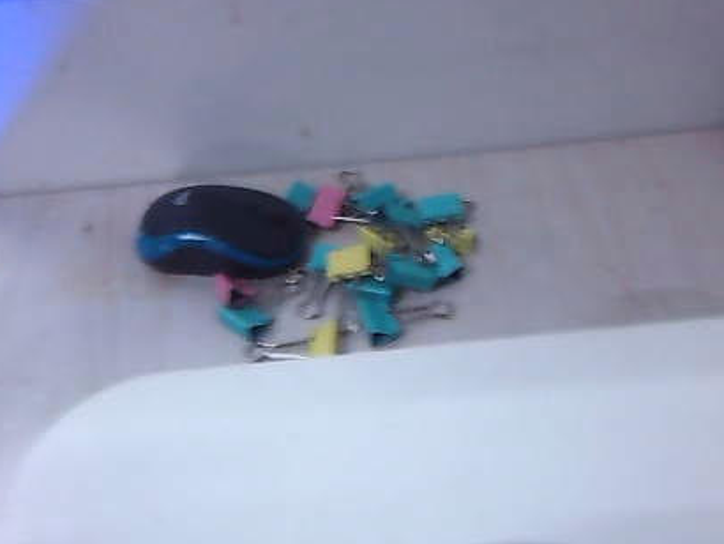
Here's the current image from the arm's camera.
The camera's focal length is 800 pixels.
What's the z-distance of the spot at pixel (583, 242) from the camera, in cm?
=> 46.1 cm
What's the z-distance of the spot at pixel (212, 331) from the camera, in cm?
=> 43.3 cm
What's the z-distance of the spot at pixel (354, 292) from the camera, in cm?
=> 43.3 cm
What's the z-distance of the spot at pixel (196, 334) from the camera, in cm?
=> 43.2 cm
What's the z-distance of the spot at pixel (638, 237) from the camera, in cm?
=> 46.0 cm
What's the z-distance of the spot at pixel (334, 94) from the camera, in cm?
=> 50.3 cm
